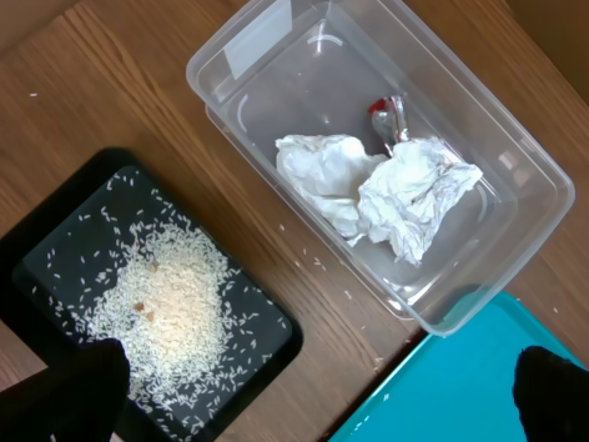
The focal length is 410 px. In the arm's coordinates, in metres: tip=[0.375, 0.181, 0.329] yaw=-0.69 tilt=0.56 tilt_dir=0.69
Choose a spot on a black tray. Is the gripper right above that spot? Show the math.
Black tray: pixel (112, 192)
Where the gripper would land: (283, 278)
Gap right in the image ≈ -0.177 m
Gap up in the image ≈ 0.085 m
Image right, in the arm's axes = (cos(yaw), sin(yaw)) = (cos(-0.69), sin(-0.69)) = (0.771, -0.637)
Image up, in the arm's axes = (-sin(yaw), cos(yaw)) = (0.637, 0.771)
Move = gap right · image right + gap up · image up = -0.177 · (0.771, -0.637) + 0.085 · (0.637, 0.771) = (-0.082, 0.178) m
Goal = tip + move = (0.375, 0.181) + (-0.082, 0.178) = (0.293, 0.359) m
Distance to move = √((-0.082)² + 0.178²) = 0.196 m
Lined up (within 0.02 m)? 0.196 ≥ 0.02, so no
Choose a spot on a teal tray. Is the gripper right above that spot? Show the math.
Teal tray: pixel (442, 400)
Where the gripper would land: (283, 278)
Gap right in the image ≈ 0.170 m
Gap up in the image ≈ -0.128 m
Image right, in the arm's axes = (cos(yaw), sin(yaw)) = (cos(-0.69), sin(-0.69)) = (0.771, -0.637)
Image up, in the arm's axes = (-sin(yaw), cos(yaw)) = (0.637, 0.771)
Move = gap right · image right + gap up · image up = 0.170 · (0.771, -0.637) + (-0.128) · (0.637, 0.771) = (0.050, -0.207) m
Goal = tip + move = (0.375, 0.181) + (0.050, -0.207) = (0.425, -0.026) m
Distance to move = √(0.050² + (-0.207)²) = 0.213 m
Lined up (within 0.02 m)? 0.213 ≥ 0.02, so no
